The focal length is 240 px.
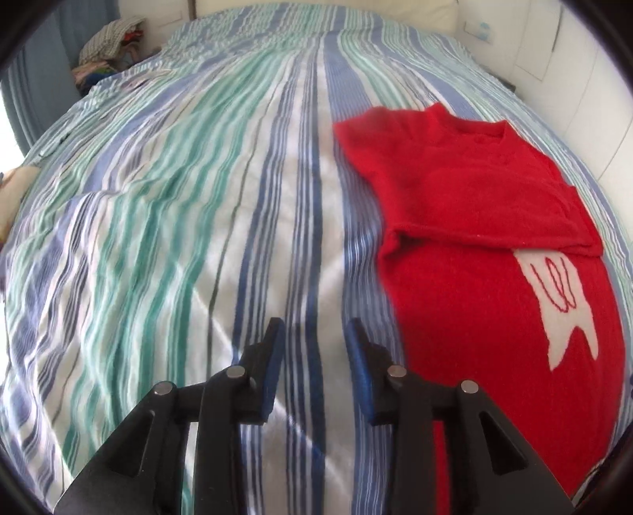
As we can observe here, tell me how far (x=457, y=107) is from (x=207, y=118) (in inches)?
14.42

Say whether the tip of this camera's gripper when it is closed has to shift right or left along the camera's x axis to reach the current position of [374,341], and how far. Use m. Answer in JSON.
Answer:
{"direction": "right", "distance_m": 0.031}

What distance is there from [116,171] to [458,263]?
32.8cm

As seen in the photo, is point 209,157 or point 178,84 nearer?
point 209,157

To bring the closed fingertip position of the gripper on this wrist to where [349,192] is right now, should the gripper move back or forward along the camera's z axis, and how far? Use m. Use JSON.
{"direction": "forward", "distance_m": 0.040}

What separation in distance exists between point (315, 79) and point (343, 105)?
0.385 feet

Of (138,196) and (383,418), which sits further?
(138,196)

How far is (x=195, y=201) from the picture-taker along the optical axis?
0.16 metres

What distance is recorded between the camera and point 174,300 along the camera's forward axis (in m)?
0.12

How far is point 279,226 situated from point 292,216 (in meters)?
0.01

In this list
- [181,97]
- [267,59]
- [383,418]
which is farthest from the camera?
[267,59]

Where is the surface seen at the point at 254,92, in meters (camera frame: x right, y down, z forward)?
(-0.080, -0.231, 0.267)

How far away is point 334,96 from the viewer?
26.0cm

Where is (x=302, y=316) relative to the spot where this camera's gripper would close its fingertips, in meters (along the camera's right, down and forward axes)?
(-0.005, -0.008, -0.008)

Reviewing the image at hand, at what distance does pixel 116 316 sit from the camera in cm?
11.2

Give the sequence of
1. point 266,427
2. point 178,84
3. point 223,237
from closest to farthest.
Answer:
point 266,427, point 223,237, point 178,84

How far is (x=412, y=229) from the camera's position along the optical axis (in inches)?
5.66

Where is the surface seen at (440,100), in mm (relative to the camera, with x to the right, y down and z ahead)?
(206, -261, 290)

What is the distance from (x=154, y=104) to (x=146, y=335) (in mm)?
389

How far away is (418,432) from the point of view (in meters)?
0.05

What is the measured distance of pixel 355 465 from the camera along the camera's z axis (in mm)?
84

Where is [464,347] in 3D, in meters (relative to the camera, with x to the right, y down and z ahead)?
(0.085, 0.047, 0.112)

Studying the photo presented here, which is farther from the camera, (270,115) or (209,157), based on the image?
(270,115)

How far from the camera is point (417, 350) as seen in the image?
4.50 inches

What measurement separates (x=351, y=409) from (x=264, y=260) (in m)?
0.09

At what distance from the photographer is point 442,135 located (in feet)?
0.71

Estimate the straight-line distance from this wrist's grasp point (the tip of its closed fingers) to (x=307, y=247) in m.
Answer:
0.05
